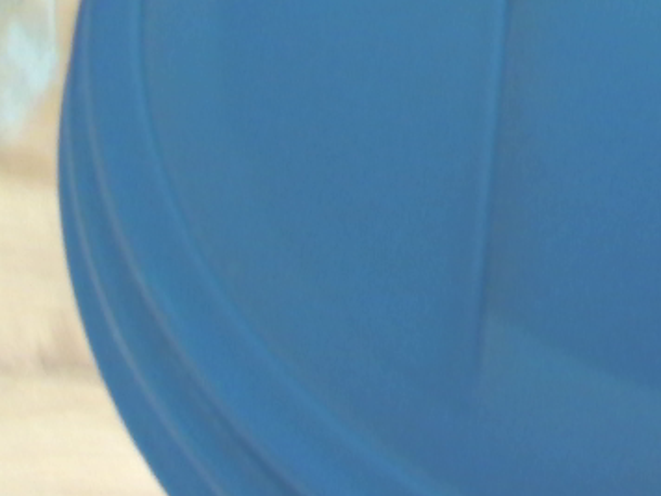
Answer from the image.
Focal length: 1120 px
- depth of point [117, 478]: 35.1 cm
- point [6, 80] to point [41, 151] straight line: 2.4 cm
- camera range to point [34, 277]: 34.9 cm
- camera depth of point [43, 216]: 35.0 cm
- point [117, 478] to point [43, 216] dist: 8.4 cm
- point [41, 151] camera depth: 35.0 cm
